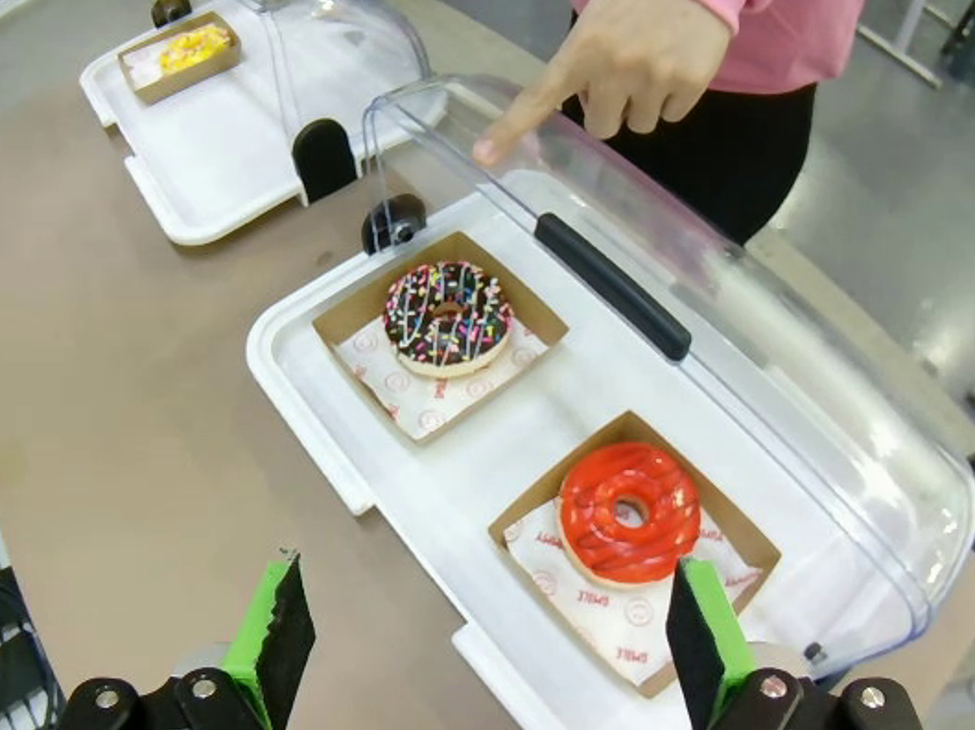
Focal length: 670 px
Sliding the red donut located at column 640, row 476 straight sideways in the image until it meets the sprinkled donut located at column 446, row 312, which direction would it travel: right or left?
left

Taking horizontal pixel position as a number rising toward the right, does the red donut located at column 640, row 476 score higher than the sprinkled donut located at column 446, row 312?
yes

